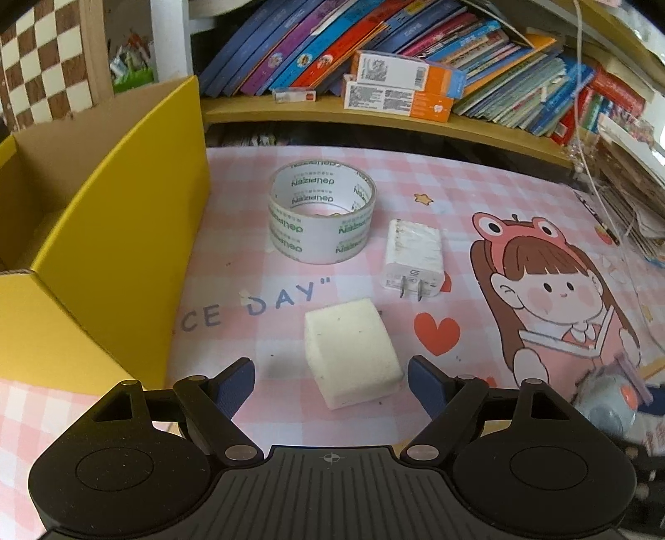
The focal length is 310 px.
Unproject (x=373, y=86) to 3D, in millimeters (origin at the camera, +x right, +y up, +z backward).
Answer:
(49, 248, -322)

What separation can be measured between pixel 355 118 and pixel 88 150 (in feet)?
1.016

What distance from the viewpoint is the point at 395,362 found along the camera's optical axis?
0.147m

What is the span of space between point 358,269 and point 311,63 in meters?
0.314

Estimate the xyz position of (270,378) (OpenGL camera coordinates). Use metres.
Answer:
(-0.036, -0.053, -0.171)

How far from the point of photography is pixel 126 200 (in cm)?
11.8

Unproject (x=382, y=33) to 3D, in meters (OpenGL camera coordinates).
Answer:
(0.066, 0.339, -0.308)

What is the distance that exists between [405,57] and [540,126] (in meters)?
0.300

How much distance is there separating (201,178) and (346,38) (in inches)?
10.92

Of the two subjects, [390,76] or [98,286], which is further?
[390,76]

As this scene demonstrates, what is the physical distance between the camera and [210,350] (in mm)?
178

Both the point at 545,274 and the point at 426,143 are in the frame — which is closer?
the point at 545,274

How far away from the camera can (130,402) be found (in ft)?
0.257

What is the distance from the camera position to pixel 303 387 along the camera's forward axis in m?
0.169

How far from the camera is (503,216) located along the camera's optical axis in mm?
300

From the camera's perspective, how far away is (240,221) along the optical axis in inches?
10.01

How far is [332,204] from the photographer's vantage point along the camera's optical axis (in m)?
0.273

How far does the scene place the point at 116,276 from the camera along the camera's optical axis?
113mm

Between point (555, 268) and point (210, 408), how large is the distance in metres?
0.319

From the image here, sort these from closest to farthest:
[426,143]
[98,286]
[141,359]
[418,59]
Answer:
1. [98,286]
2. [141,359]
3. [418,59]
4. [426,143]

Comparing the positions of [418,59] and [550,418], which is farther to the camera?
[418,59]

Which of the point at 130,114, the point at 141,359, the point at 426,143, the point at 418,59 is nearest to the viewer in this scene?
the point at 141,359

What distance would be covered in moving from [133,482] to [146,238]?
134mm
